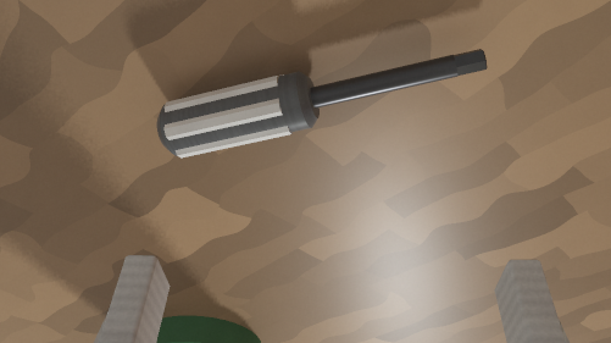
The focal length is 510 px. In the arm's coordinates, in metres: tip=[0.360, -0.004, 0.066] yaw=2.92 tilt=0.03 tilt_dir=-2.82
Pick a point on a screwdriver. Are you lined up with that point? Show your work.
Screwdriver: pixel (285, 104)
Spot straight below the gripper: (327, 63)
Error right in the image ≈ -0.014 m
Error up in the image ≈ -0.002 m
Image right, in the arm's axes = (cos(yaw), sin(yaw)) = (cos(2.92), sin(2.92)) = (-0.976, 0.220)
Image up, in the arm's axes = (-sin(yaw), cos(yaw)) = (-0.220, -0.976)
Move = error right × image right + error up × image up = -0.014 × (-0.976, 0.220) + (-0.002) × (-0.220, -0.976) = (0.014, -0.001) m
Goal = tip + move = (0.360, -0.004) + (0.014, -0.001) = (0.374, -0.005) m
Length of the move = √(0.014² + (-0.001)²) = 0.014 m
Lined up (within 0.02 m)? 0.014 < 0.02, so yes
